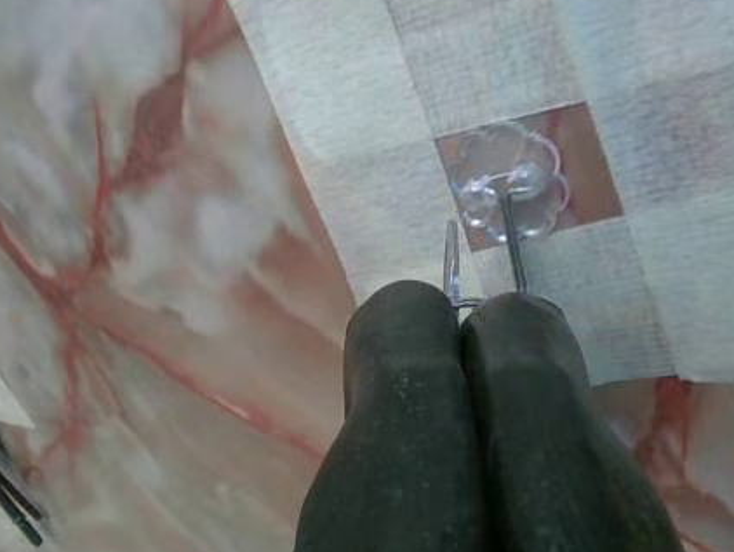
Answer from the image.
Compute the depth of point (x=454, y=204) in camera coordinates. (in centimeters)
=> 13.4 cm.
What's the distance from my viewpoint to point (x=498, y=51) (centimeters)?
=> 11.6 cm.
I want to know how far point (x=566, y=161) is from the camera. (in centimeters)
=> 11.8 cm.
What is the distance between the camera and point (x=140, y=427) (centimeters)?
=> 24.7 cm.
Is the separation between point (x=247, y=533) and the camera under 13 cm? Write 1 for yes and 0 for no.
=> 0
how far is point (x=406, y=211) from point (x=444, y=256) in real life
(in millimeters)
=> 12 mm.
